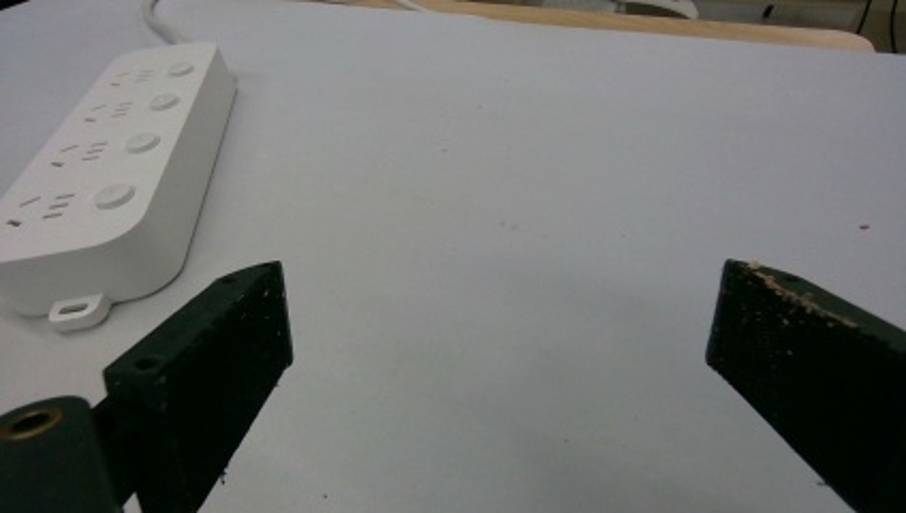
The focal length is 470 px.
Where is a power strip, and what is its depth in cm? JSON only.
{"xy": [114, 174], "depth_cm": 20.2}
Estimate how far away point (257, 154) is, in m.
0.266
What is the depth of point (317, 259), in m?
0.200
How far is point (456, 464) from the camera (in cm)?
13.4
